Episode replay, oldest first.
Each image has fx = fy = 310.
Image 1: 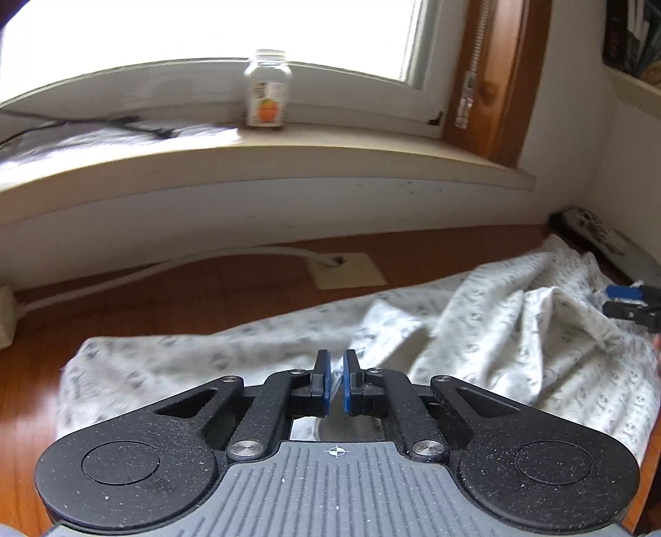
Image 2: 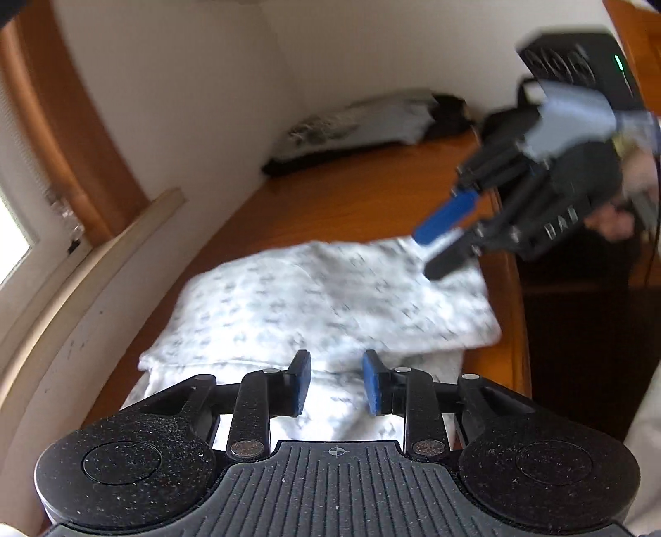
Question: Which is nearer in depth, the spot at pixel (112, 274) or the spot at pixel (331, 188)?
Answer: The spot at pixel (112, 274)

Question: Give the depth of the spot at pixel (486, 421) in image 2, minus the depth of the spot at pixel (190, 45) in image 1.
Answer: -18.1cm

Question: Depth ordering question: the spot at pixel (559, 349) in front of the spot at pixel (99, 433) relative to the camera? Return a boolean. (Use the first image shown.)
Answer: False

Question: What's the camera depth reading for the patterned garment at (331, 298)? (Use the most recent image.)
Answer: About 21.9cm

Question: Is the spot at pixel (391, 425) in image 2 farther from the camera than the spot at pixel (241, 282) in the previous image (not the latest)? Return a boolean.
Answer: False

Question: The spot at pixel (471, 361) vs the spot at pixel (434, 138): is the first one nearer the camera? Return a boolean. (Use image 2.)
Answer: True

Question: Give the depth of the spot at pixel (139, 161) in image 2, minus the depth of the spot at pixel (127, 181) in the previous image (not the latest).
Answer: 18.5cm

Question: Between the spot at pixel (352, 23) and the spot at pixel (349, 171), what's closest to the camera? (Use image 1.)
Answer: The spot at pixel (349, 171)

